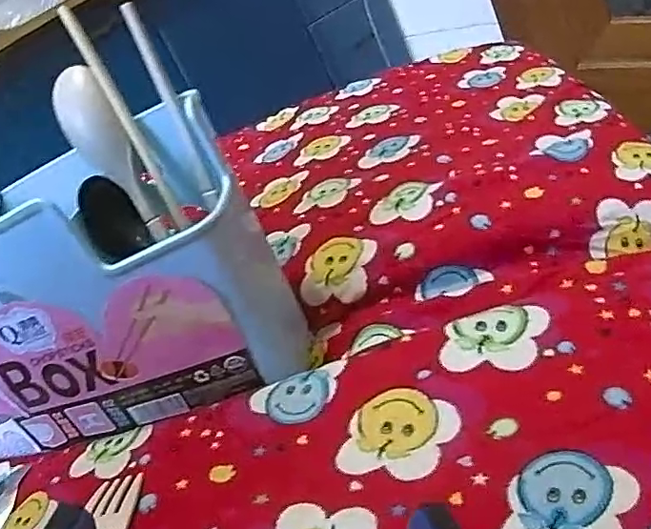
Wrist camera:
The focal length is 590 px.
1. Work out how far the spot at column 528, row 370 is from the camera's viewpoint. [centimeters] Leave out the unit.
18.0
2. Work out how far the spot at column 251, row 166 is from the camera's viewpoint. [centimeters] Leave out the unit.
43.2
3. Work out how far the spot at column 70, row 298 is from the camera's viewpoint. [centimeters] Leave out the unit.
20.6
4. Work out how far the spot at column 3, row 168 is from the camera's viewpoint. [centimeters] Leave out the unit.
76.4
5. Work out how far the spot at column 638, row 66 is from the camera's viewpoint. [centimeters] Leave out the unit.
123.4
6. Work out how far the spot at column 522, row 214 is from the camera's viewpoint. [centimeters] Leave out the unit.
25.6
7. Checking: how far is the spot at column 335, row 329 from my camera right now, in centimeters? Leave out the unit.
27.3
8. need distance the spot at column 251, row 166 to the spot at column 335, row 329
[centimeters] Leave out the unit.
19.9
